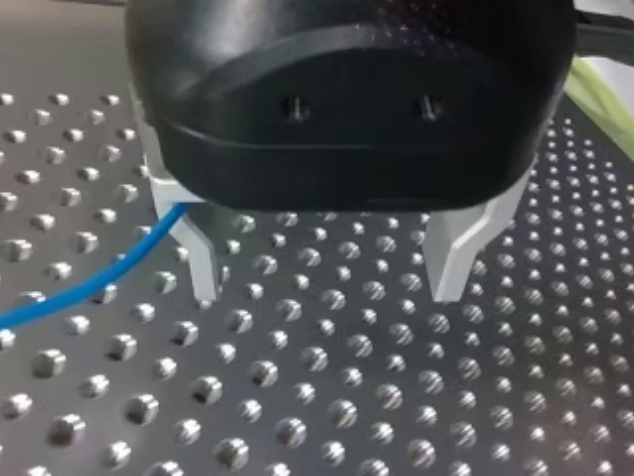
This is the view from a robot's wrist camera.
Question: Which is more close to camera, pixel (x=117, y=455) or the desk seen at (x=331, y=397)?
Answer: pixel (x=117, y=455)

Question: Is pixel (x=319, y=50) or pixel (x=514, y=278) the nearer one?
Answer: pixel (x=319, y=50)

Question: Say the depth of pixel (x=319, y=290). Report lengths in cm. Leave out the unit.
Answer: 22.0

Question: Tell me the distance from the viewpoint to pixel (x=339, y=296). Report lengths in cm. Leave out the unit.
Answer: 22.2

Question: The desk seen at (x=331, y=397) and pixel (x=531, y=312): distance (cm)? Leave out the unit.
Answer: 11.3

Question: Judge whether pixel (x=581, y=419) lies more than 50cm away from the camera. Yes or no?
Answer: No.

